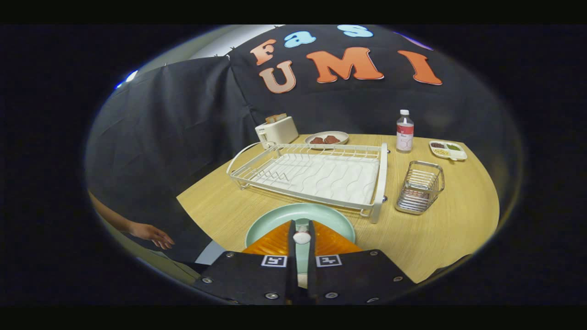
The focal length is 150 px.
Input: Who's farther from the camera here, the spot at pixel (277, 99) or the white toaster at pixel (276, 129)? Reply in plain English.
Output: The spot at pixel (277, 99) is the more distant one.
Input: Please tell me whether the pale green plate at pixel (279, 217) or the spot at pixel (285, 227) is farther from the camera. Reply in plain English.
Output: Looks like the pale green plate at pixel (279, 217).
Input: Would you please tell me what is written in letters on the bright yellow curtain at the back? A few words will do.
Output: The curtain is black; "Fas UMI".
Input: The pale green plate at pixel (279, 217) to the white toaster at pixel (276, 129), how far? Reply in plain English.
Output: Close to 474 mm.
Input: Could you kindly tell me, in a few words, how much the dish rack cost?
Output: Sorry, the photo can't show that.
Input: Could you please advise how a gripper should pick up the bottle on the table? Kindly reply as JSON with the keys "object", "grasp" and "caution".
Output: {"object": "bottle", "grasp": "close the jaws around the middle of its body and lift it straight up", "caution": "grip gently and keep it upright so it doesn't tip or get squashed"}
